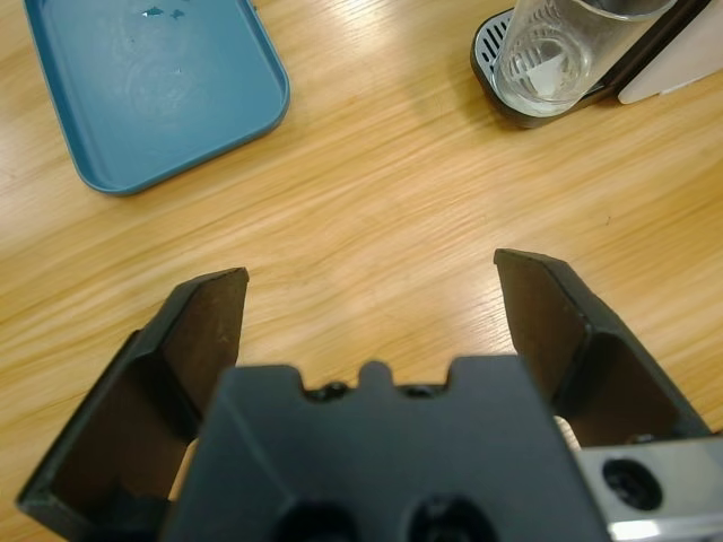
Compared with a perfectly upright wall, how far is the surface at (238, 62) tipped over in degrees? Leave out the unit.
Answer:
90
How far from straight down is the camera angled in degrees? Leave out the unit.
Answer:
10
